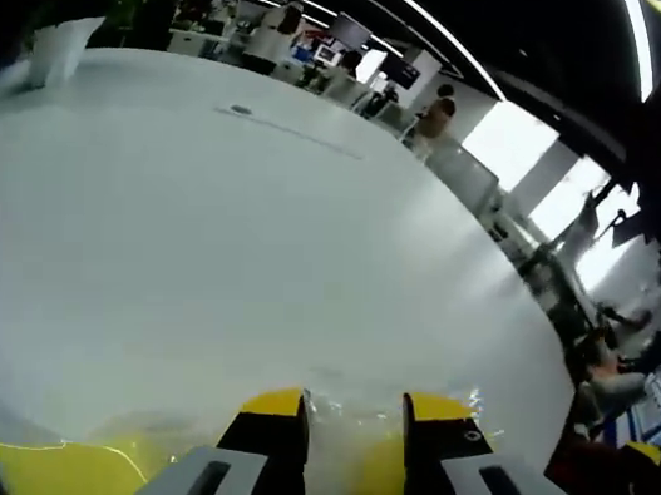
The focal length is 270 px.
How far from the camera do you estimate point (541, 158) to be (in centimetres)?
328.7

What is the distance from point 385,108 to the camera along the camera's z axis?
263.7 cm

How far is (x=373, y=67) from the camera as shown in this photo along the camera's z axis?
17.264 feet

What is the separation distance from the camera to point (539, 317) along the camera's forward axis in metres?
0.449

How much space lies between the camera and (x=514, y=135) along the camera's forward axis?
3669mm

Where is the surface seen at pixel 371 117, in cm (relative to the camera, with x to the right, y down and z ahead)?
(44.3, -151.9, 279.0)

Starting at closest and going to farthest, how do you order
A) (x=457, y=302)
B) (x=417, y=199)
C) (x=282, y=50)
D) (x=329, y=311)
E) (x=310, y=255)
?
(x=329, y=311) < (x=310, y=255) < (x=457, y=302) < (x=417, y=199) < (x=282, y=50)

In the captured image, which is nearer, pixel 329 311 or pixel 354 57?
pixel 329 311

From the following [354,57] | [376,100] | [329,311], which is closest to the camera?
[329,311]

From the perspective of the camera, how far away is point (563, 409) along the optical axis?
0.763 ft

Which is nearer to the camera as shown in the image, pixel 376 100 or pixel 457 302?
pixel 457 302

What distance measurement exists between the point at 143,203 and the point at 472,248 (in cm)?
52.6

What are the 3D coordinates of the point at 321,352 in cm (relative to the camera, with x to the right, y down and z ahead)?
(-0.6, 6.2, 14.9)

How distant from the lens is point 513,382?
22.0 cm

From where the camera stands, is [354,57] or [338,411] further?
[354,57]

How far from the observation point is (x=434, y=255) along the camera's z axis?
34.1cm

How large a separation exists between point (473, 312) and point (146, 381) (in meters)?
0.328

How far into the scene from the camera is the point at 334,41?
8.045 ft

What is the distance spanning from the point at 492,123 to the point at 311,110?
505.1 centimetres

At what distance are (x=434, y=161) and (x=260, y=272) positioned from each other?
1371 mm

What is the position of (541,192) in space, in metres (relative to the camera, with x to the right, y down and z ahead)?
(3.417, -1.005, 3.296)

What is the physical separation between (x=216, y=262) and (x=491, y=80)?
525.6 centimetres

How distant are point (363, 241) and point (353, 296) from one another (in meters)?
0.083
